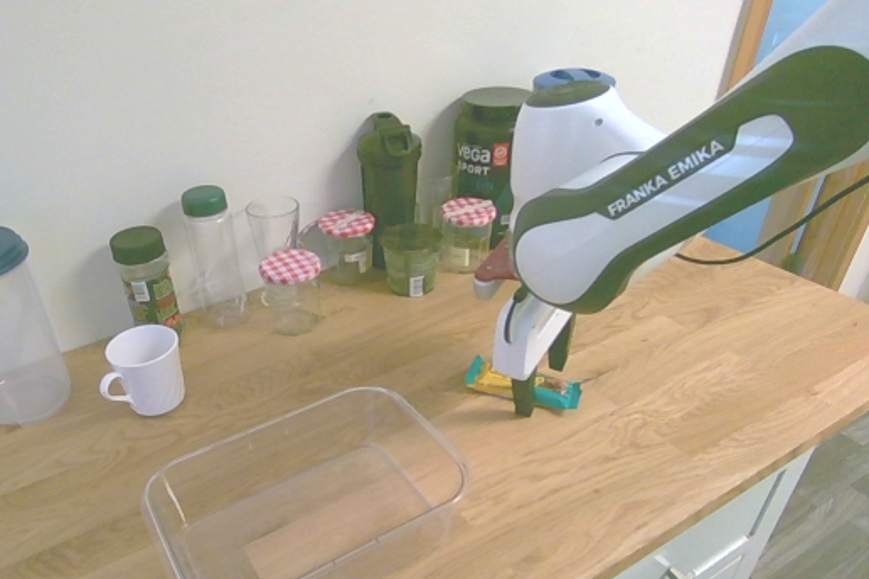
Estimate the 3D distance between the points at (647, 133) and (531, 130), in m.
0.089
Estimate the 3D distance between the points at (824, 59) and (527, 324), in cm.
31.2
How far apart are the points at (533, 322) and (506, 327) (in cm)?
2.7
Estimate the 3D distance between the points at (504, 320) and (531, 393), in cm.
12.5
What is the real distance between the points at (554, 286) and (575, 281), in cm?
1.7
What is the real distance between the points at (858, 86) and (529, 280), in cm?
22.6
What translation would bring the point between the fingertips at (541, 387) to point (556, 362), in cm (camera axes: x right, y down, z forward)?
2.3, -2.9, 1.6
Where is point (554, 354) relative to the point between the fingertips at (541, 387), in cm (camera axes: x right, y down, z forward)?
1.9, -3.9, 1.0
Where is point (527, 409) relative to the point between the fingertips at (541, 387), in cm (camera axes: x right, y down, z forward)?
-2.6, 2.3, -3.6
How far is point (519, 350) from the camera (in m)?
0.623
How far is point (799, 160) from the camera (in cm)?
34.9
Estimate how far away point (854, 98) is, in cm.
32.3
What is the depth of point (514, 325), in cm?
61.3
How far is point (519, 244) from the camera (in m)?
0.503
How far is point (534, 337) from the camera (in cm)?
62.7
